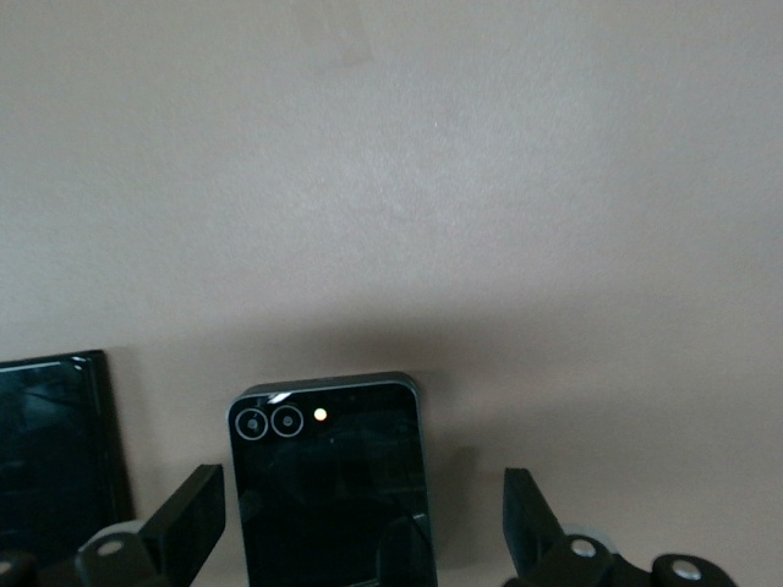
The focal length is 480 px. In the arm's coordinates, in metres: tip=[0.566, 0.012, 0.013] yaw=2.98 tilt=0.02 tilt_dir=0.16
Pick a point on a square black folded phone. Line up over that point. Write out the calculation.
Square black folded phone: at (333, 481)
Spot straight below the gripper: (366, 470)
Error right in the image ≈ -0.012 m
Error up in the image ≈ -0.003 m
Image right, in the arm's axes = (cos(yaw), sin(yaw)) = (cos(2.98), sin(2.98)) = (-0.987, 0.161)
Image up, in the arm's axes = (-sin(yaw), cos(yaw)) = (-0.161, -0.987)
Move = error right × image right + error up × image up = -0.012 × (-0.987, 0.161) + (-0.003) × (-0.161, -0.987) = (0.012, 0.001) m
Target = tip + move = (0.566, 0.012) + (0.012, 0.001) = (0.578, 0.013) m
Length of the move = √(0.012² + 0.001²) = 0.012 m
Lined up already (within 0.02 m)? 0.012 < 0.02, so yes
